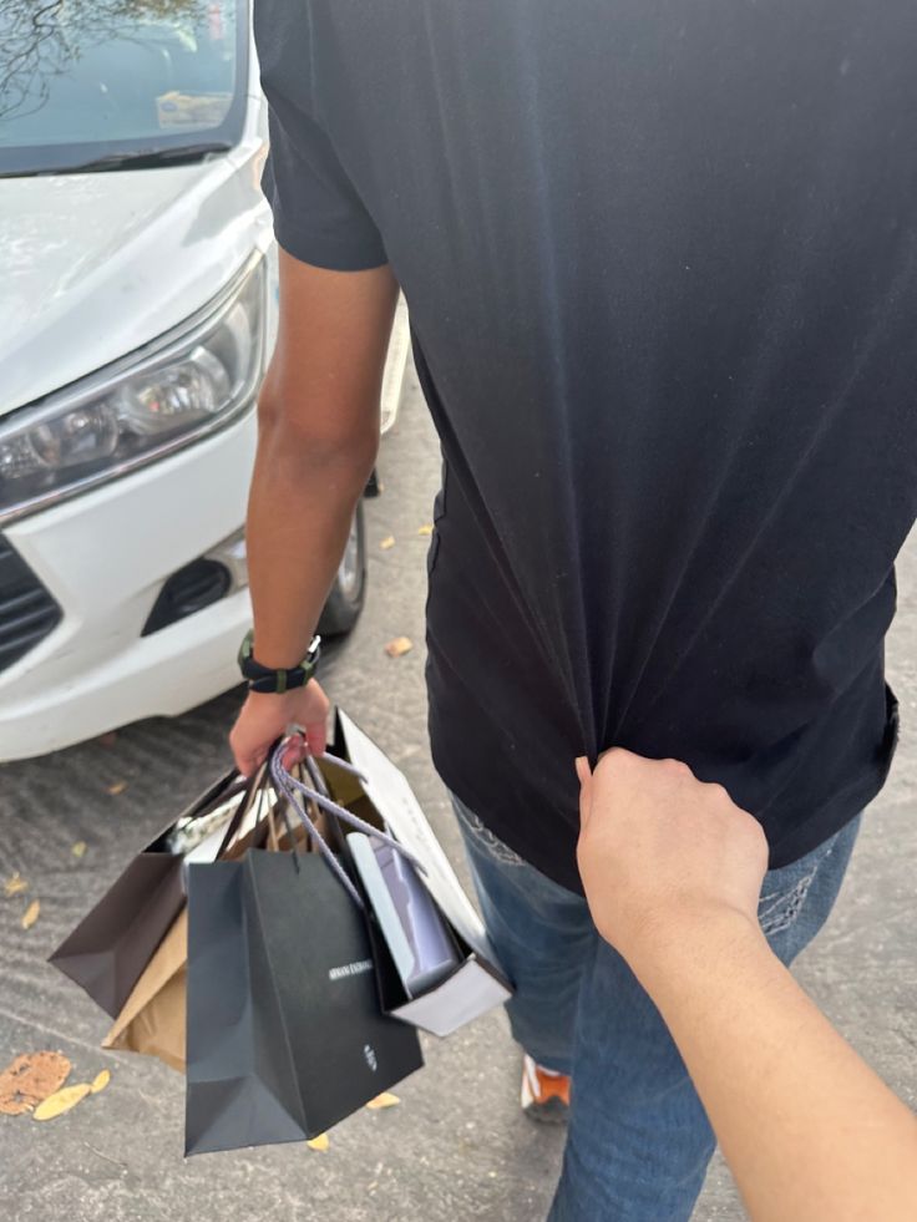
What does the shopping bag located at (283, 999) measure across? 0.20 m
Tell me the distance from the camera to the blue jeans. 1.58 m
